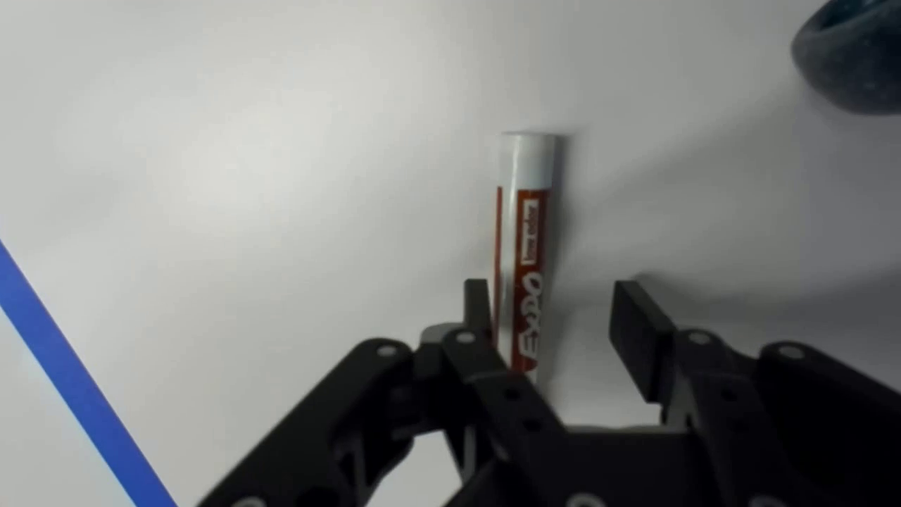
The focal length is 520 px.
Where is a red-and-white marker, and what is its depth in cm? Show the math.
Position in the image: (526, 148)
Endpoints: (495, 254), (544, 258)
Size in pixels = √((544 - 495)² + (258 - 254)²) = 49 px
True size ≈ 1.7 cm
Depth = focal length · true size / size in pixels = 520 · 1.7 / 49 = 18.0 cm
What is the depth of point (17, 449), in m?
0.274
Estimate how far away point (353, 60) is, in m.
0.185
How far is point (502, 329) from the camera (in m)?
0.182
